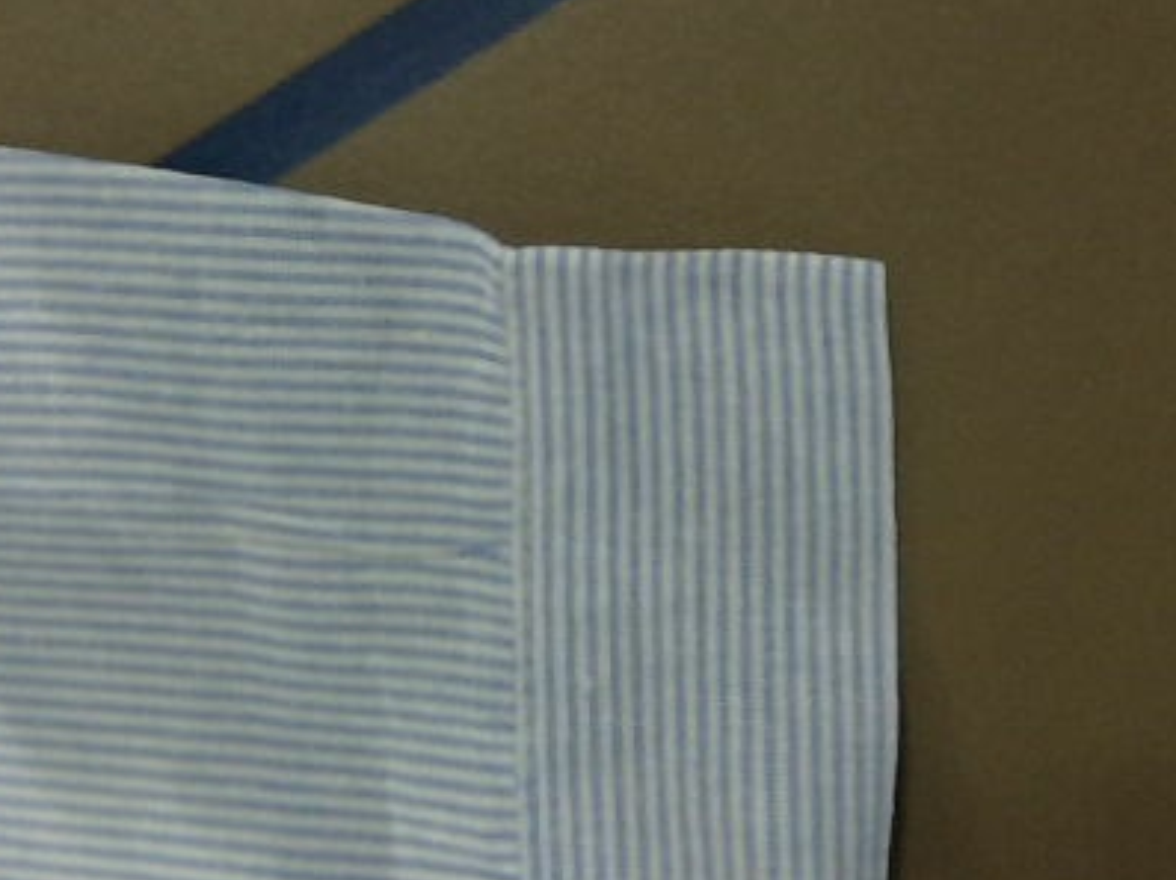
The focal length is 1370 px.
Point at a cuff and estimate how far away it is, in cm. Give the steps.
Position in the image: (709, 594)
Edge pixels: (522, 631), (896, 627)
Apparent span = √((896 - 522)² + (631 - 627)²) = 374 px
True span ≈ 4.4 cm
Depth = focal length · true span / apparent span = 1370 · 4.4 / 374 = 16.1 cm
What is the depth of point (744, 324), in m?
0.16
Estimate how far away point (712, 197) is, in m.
0.16
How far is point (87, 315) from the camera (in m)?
0.17
